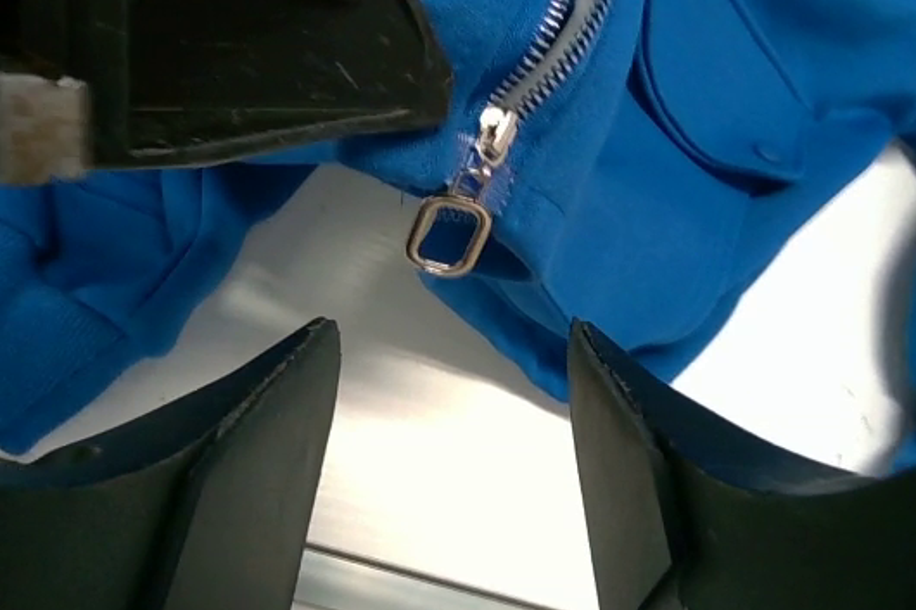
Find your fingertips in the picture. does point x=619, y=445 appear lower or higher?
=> In the picture, point x=619, y=445 appears lower than the fingertips.
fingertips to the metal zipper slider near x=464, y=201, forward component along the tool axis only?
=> Still 23 mm.
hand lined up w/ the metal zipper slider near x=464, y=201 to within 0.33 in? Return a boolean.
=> false
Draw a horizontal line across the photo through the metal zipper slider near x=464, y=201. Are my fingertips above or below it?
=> In the photo, the fingertips are below the metal zipper slider near x=464, y=201.
